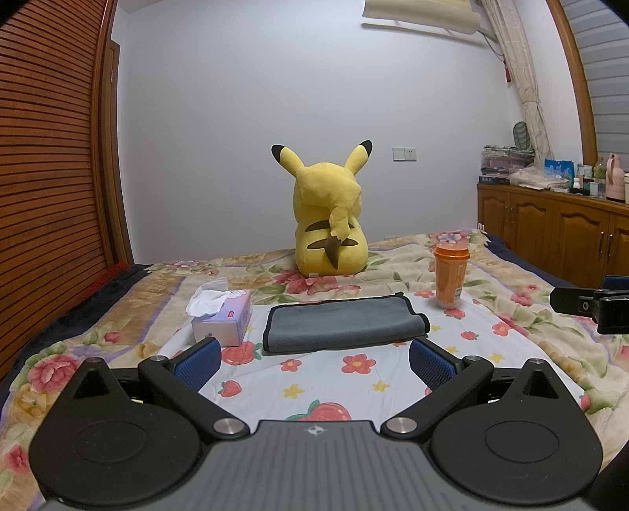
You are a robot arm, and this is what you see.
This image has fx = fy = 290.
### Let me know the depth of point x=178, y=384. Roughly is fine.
The depth is 76mm.

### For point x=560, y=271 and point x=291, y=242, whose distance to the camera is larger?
Point x=291, y=242 is further.

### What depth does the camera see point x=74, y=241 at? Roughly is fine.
662mm, roughly.

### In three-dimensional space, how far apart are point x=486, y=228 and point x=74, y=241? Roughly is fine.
The distance is about 2344mm.

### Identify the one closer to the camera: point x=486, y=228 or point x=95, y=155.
That would be point x=95, y=155.

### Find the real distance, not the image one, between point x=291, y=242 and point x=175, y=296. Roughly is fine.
Somewhere around 1203mm.

